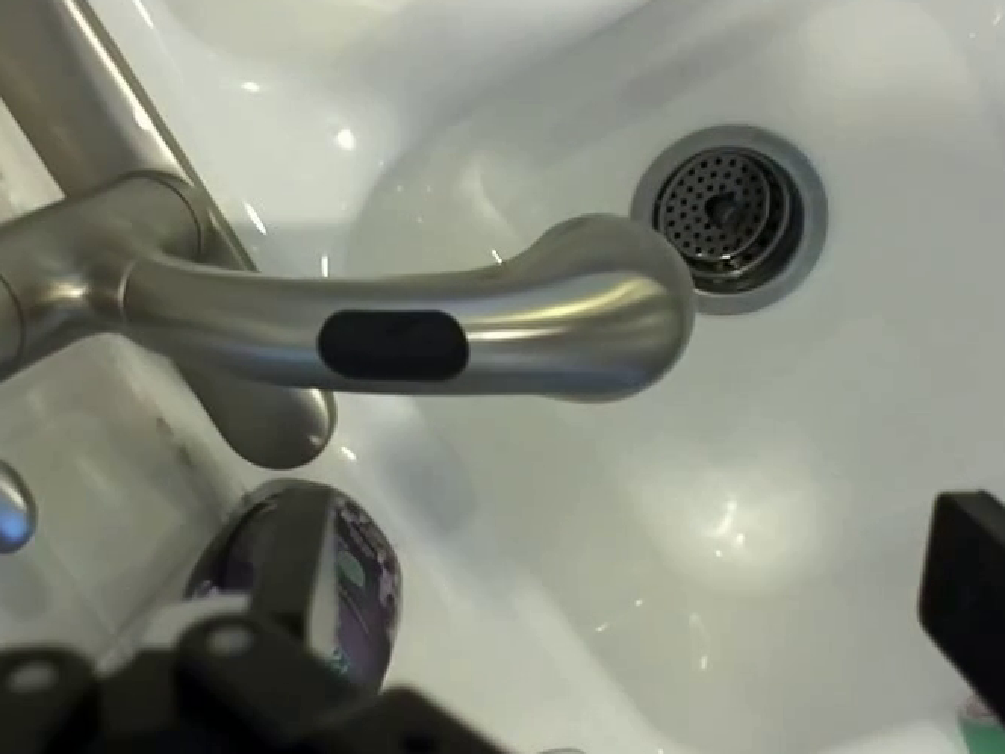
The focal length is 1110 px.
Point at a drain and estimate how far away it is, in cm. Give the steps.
Position in the image: (728, 190)
Edge pixels: (685, 140), (792, 286)
Apparent span = sqrt((792 - 685)^2 + (286 - 140)^2) = 181 px
Actual span ≈ 10.9 cm
Distance = focal length * actual span / apparent span = 1110 * 10.9 / 181 = 66.8 cm
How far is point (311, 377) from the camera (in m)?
0.310
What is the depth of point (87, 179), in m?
0.518
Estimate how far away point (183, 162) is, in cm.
50.8
